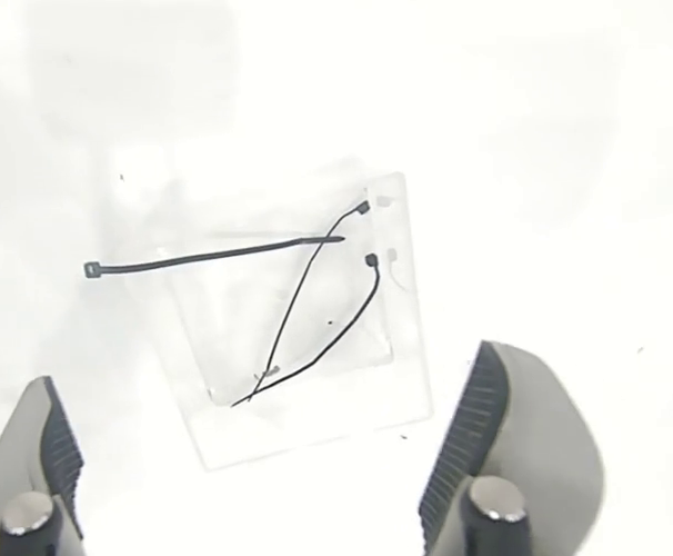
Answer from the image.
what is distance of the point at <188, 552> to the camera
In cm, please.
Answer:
About 24.4 cm.
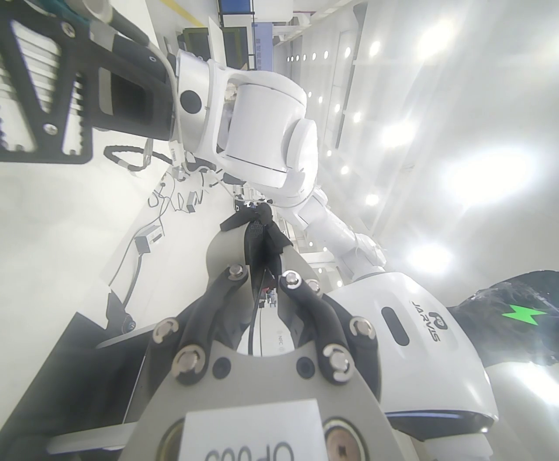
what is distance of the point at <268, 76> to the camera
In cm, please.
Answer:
About 17.5 cm.
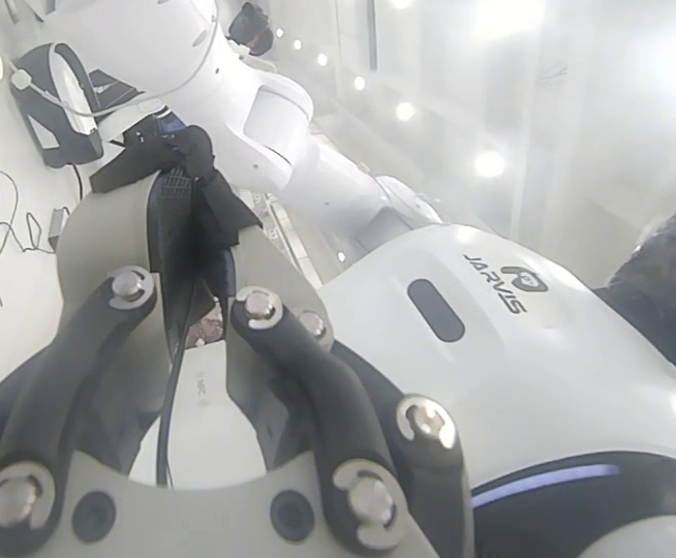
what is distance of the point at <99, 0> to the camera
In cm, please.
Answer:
About 24.0 cm.
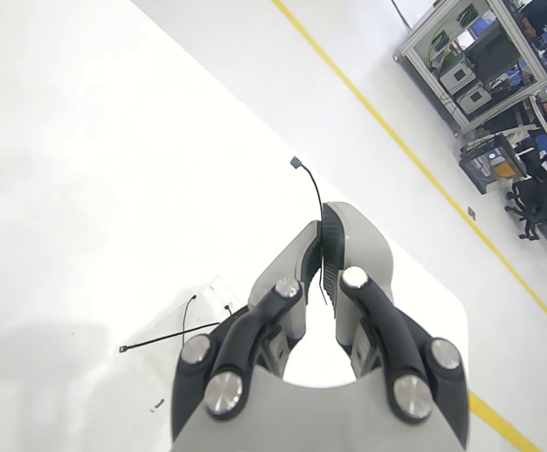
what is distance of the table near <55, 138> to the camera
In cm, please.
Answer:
About 30.9 cm.
